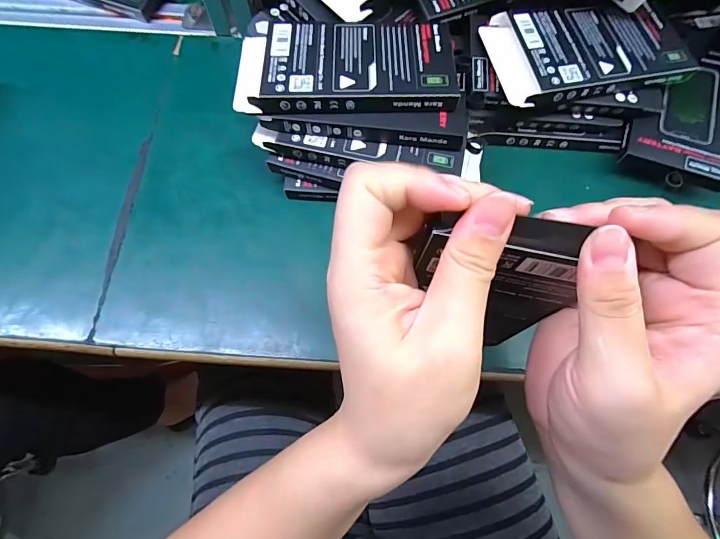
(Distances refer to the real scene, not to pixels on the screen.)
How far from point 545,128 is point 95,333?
375 mm

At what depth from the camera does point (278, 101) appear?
10.42 inches

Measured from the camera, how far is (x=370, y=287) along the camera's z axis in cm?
13.9

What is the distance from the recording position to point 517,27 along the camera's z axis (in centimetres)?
29.5

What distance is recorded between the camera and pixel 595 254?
0.14 m

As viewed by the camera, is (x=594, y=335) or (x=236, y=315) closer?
(x=594, y=335)

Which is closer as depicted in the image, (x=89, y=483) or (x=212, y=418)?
(x=212, y=418)

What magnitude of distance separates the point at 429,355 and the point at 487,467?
0.955 feet

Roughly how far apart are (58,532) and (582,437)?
1092mm

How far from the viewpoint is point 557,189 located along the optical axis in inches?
12.69

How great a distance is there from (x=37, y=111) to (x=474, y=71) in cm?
37.0

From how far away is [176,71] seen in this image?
1.167 ft

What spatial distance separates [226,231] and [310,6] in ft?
0.64

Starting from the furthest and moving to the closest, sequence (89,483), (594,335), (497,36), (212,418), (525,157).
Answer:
(89,483), (212,418), (525,157), (497,36), (594,335)

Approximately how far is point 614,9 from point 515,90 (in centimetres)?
12.0

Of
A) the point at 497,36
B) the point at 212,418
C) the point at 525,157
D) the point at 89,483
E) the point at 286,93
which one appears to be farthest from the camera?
the point at 89,483

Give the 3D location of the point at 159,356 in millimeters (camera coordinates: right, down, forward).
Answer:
(-141, 61, 274)

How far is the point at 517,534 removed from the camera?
345 millimetres

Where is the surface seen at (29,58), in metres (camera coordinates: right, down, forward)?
(-0.297, -0.190, 0.352)

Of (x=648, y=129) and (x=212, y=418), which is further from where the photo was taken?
(x=212, y=418)

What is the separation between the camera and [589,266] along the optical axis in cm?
14.4

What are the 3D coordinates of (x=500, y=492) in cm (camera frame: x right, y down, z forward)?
(13.4, 21.2, 37.1)

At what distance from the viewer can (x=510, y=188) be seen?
323 mm
